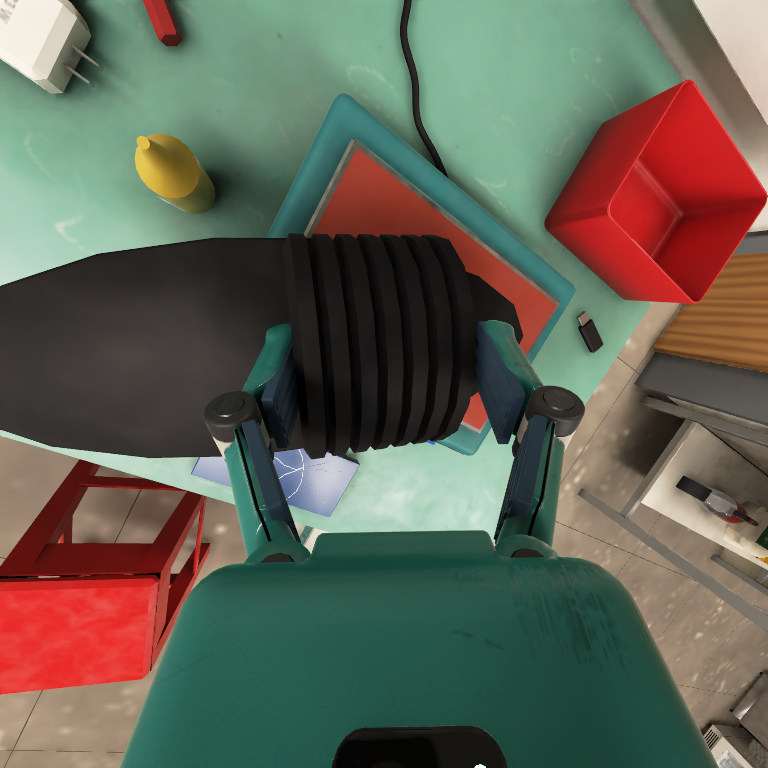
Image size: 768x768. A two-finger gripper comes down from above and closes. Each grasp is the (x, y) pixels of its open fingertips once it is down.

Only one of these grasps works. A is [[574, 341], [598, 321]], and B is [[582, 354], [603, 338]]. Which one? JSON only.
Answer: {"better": "B", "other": "blocked"}

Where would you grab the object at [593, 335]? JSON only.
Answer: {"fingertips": [[571, 311], [600, 351]]}

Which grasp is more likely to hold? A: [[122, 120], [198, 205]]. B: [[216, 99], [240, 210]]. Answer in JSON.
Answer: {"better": "A", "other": "misses"}

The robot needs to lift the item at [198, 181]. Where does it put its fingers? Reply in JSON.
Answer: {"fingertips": [[141, 187], [187, 139]]}

